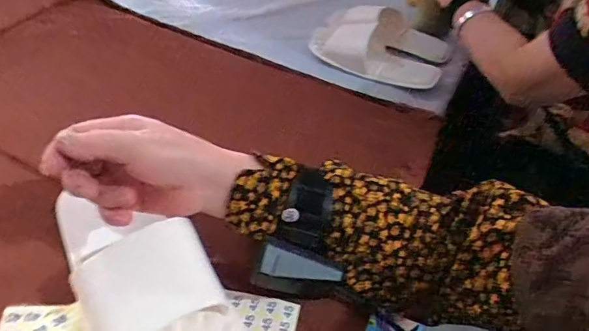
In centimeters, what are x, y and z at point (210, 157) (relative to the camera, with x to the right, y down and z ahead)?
(-6.4, -0.6, 33.9)

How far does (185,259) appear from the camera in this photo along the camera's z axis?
329 mm

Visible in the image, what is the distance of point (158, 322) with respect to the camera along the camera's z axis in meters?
0.309

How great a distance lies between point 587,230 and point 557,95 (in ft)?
1.242

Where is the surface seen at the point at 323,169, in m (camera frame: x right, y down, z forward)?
(0.025, 0.004, 0.379)

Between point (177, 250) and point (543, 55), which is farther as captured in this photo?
point (543, 55)

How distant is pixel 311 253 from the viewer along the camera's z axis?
34.8 centimetres

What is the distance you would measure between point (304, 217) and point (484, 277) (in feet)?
0.457

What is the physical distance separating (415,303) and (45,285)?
0.997 feet

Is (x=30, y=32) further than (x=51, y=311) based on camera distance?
Yes

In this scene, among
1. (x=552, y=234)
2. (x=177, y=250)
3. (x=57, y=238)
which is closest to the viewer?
(x=552, y=234)

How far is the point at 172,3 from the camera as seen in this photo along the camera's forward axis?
903mm

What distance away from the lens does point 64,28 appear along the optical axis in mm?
640

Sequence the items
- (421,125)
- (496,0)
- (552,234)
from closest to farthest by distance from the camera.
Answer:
(552,234) < (421,125) < (496,0)

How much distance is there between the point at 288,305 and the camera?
1.165ft

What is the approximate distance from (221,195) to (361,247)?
118 millimetres

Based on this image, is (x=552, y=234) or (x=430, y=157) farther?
(x=430, y=157)

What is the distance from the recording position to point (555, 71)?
0.567 m

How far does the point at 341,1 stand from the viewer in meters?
0.927

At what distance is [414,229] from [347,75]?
1.531ft

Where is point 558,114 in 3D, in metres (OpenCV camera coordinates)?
(0.397, -0.077, 0.670)

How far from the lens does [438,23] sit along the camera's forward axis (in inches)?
31.86

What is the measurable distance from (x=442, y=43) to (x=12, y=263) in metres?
0.737
